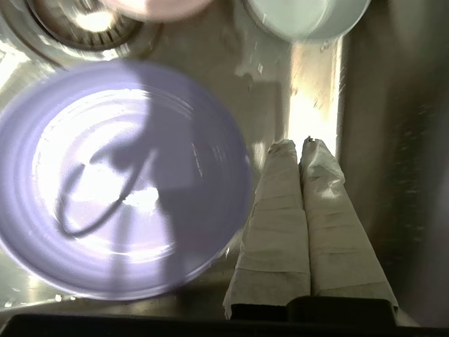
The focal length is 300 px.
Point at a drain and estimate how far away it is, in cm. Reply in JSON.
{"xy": [87, 26], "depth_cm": 24.8}
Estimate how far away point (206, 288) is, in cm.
30.3
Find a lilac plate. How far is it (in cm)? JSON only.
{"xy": [116, 169], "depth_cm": 26.8}
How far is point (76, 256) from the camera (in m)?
0.26
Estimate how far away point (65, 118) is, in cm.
25.2
